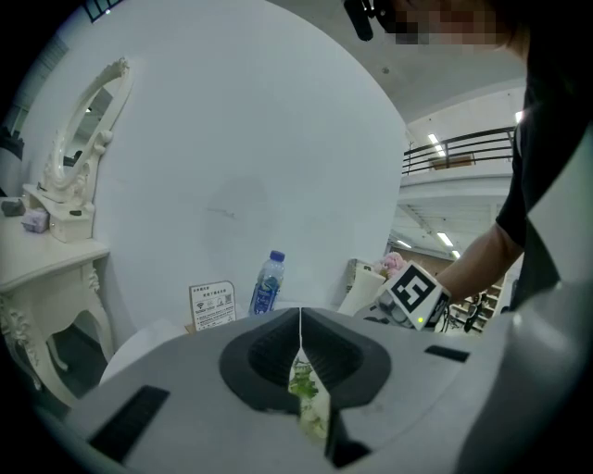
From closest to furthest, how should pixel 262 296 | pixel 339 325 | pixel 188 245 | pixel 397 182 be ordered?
pixel 339 325 < pixel 262 296 < pixel 188 245 < pixel 397 182

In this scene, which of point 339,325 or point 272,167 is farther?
point 272,167

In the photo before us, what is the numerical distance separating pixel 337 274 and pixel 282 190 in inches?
17.40

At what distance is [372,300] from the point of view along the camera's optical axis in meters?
0.307

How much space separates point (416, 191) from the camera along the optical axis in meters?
2.157

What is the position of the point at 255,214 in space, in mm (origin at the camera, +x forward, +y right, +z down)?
(471, -152, -82)

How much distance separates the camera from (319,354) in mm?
80

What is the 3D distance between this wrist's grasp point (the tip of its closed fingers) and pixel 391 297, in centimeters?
15.9

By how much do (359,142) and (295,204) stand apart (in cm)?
47.6

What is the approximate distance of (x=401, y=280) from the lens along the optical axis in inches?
7.06

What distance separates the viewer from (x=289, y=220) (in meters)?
0.516

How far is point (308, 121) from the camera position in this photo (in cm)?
48.8

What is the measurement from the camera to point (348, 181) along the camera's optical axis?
0.585 m

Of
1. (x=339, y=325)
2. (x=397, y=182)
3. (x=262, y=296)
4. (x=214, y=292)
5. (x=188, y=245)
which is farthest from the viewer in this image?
(x=397, y=182)

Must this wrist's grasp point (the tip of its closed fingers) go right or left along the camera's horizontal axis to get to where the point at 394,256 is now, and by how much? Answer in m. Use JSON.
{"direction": "right", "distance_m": 0.322}

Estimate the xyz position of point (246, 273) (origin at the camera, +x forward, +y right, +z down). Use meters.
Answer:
(0.482, -0.190, 0.132)

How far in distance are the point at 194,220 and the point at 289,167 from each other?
15.35 inches

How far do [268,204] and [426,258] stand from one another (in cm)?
656.9

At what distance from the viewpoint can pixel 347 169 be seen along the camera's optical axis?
0.577 metres

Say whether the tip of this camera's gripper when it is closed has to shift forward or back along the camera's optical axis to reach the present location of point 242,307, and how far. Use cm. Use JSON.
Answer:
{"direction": "forward", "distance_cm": 29.0}

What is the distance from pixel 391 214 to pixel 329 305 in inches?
23.93

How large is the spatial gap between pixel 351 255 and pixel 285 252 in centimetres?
32.2

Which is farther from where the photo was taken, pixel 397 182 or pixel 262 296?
pixel 397 182

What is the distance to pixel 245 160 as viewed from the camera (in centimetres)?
43.4

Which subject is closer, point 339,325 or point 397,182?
point 339,325

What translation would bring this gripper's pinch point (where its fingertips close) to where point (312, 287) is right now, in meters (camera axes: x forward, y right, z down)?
(0.474, 0.052, 0.165)

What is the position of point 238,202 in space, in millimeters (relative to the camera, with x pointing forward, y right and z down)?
(447, -206, -121)
